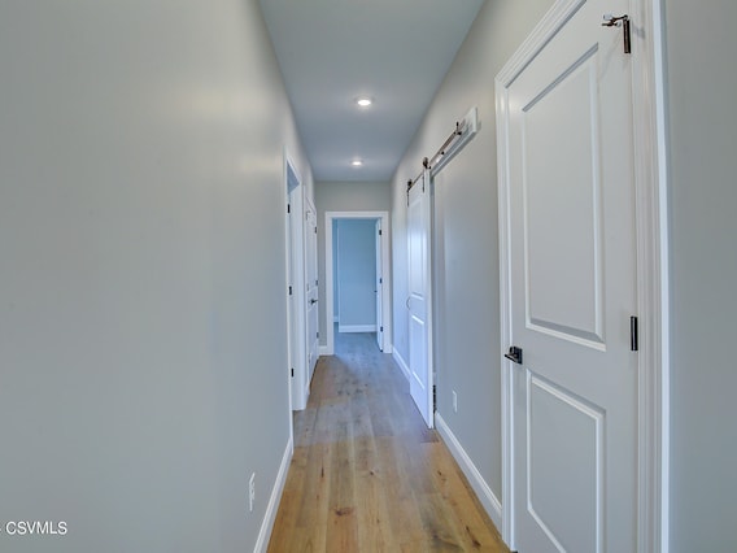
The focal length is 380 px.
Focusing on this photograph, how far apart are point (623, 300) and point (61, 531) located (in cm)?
124

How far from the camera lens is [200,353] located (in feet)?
3.48

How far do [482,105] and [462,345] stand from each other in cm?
137

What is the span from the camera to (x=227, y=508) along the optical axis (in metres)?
1.22

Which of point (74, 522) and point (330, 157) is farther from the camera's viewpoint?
point (330, 157)

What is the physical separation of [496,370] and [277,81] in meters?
2.15

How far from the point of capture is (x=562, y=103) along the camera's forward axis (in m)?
1.25

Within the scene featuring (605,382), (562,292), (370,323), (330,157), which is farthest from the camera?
(370,323)

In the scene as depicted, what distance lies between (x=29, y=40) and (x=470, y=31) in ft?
7.18

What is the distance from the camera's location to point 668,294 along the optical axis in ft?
2.84

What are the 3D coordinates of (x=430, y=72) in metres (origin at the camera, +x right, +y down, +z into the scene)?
(0.42, -1.40, 2.62)

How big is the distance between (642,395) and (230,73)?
1.66 m

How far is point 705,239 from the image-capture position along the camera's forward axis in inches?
30.9

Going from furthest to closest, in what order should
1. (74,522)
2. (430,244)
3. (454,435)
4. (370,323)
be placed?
(370,323)
(430,244)
(454,435)
(74,522)

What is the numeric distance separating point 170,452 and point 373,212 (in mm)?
4997

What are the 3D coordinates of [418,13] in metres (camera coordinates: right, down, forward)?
(0.26, -1.36, 1.99)

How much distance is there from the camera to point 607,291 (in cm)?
107

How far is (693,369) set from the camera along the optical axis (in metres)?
0.82

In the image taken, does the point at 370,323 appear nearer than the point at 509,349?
No

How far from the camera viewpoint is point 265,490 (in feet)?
5.87

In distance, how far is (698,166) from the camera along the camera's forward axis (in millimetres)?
795

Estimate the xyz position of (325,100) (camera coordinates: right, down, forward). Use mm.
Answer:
(-345, -1389, 3027)
